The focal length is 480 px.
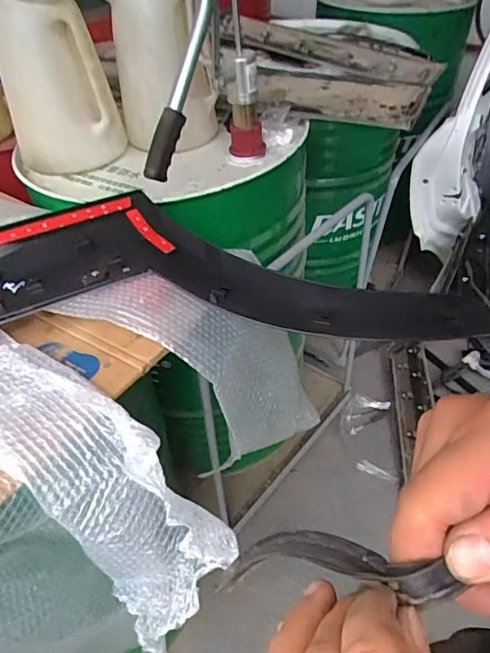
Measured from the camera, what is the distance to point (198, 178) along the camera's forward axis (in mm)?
864

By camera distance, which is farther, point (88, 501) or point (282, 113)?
point (282, 113)

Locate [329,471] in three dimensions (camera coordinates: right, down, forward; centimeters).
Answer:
(26.4, 45.4, 146.2)

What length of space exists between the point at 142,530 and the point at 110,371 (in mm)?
188

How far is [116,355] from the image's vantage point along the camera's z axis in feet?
1.96

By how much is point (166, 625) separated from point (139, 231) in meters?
0.51

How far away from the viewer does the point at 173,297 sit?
622 mm

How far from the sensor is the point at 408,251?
2.06 m

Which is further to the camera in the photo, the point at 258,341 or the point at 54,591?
the point at 258,341

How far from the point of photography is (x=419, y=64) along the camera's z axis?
3.890 ft

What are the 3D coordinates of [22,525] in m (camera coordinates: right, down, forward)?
(-0.229, 0.206, 0.486)

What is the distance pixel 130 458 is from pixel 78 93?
2.188 ft

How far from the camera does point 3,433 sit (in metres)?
0.48

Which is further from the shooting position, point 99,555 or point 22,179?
point 22,179

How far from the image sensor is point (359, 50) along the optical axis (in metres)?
1.30

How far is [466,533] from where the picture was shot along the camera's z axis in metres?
0.16

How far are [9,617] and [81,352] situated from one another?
0.30 metres

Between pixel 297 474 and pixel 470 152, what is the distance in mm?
1152

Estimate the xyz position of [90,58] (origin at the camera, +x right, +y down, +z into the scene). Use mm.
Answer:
(-253, -438, 819)

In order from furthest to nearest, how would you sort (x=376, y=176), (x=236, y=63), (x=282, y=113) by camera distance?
(x=376, y=176) > (x=282, y=113) > (x=236, y=63)

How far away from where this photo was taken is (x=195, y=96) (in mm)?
927

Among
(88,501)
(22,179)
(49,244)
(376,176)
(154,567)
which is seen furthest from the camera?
(376,176)

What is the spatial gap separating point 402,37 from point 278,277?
47.07 inches
